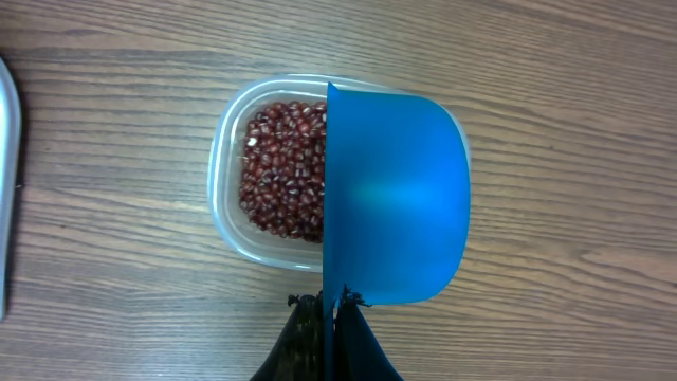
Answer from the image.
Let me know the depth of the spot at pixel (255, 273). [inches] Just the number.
11.0
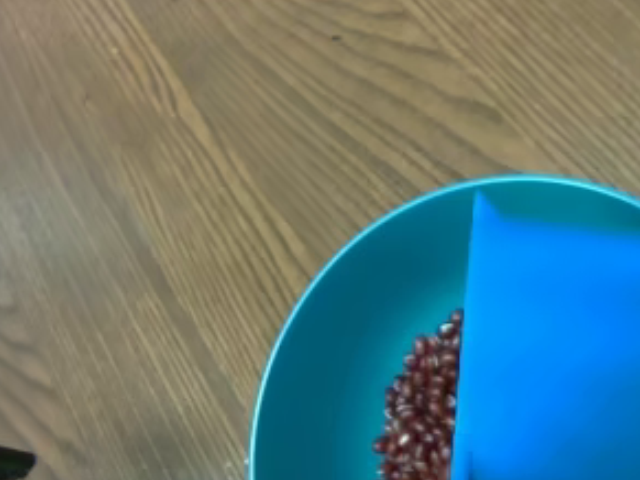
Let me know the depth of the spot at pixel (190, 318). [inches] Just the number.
15.6
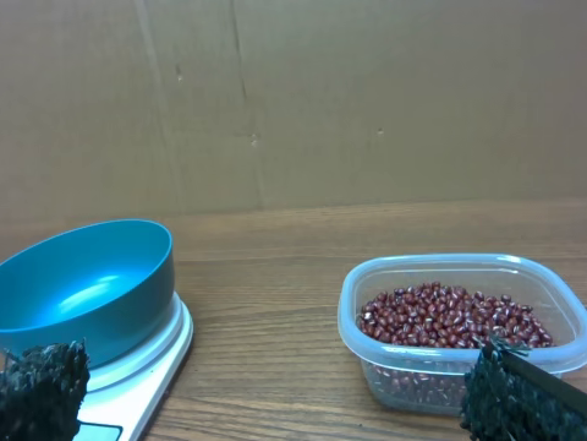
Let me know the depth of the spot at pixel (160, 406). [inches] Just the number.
12.6
